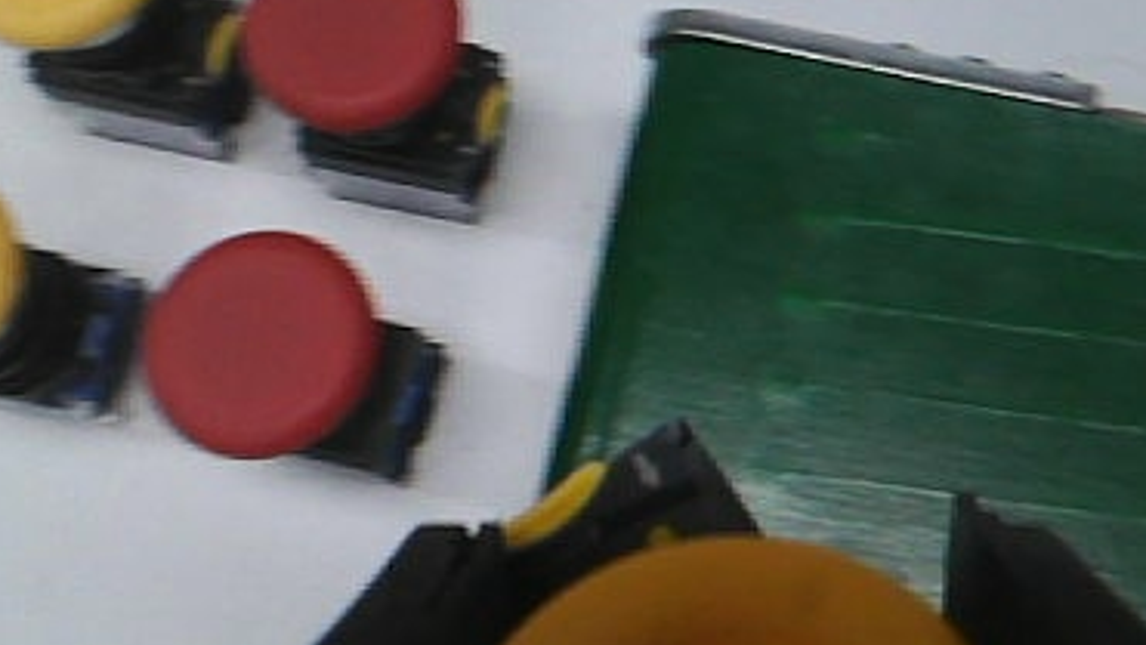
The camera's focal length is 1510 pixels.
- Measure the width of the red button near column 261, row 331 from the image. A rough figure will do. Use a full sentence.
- From the image, the width of the red button near column 261, row 331 is estimated at 37 mm.
